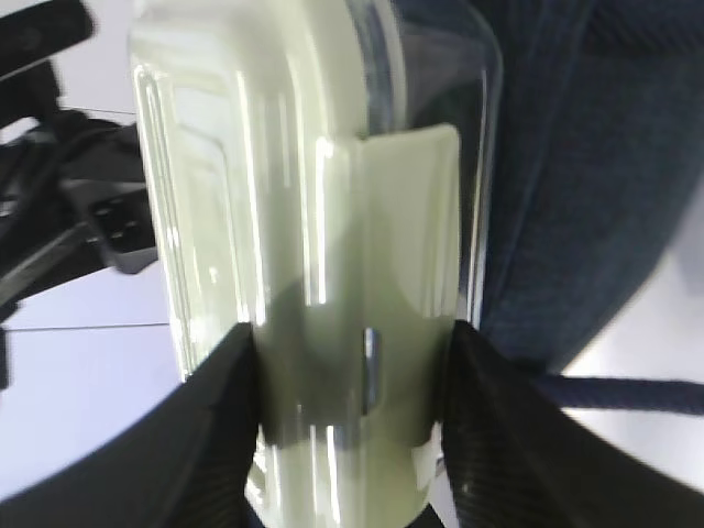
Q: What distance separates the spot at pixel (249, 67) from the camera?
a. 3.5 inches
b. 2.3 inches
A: a
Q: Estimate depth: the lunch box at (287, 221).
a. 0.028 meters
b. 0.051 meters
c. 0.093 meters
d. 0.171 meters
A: c
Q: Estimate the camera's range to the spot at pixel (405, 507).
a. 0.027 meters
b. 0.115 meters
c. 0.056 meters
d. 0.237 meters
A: b
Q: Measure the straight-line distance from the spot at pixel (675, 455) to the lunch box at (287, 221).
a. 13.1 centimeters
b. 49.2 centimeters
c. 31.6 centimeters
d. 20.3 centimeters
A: c
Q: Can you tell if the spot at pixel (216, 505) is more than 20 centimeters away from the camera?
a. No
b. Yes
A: a
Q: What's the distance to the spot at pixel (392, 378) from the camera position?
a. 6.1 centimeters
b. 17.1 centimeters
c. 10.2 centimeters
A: c
